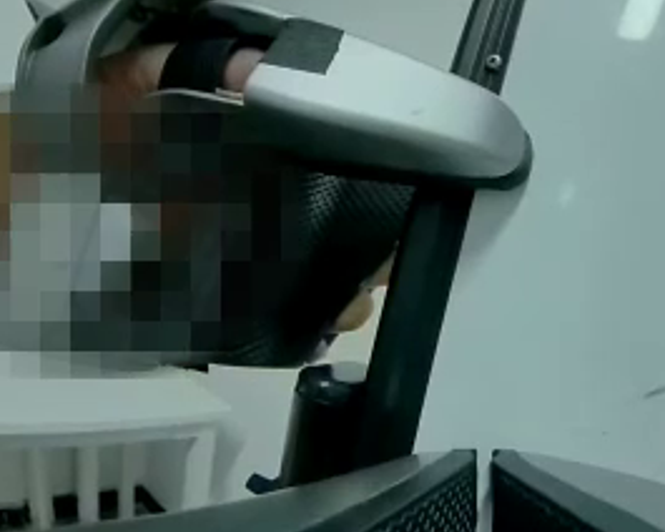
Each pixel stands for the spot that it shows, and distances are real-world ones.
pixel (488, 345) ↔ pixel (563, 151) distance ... 6.8cm
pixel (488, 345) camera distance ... 11.0cm
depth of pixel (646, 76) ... 8.5cm
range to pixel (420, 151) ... 9.7cm
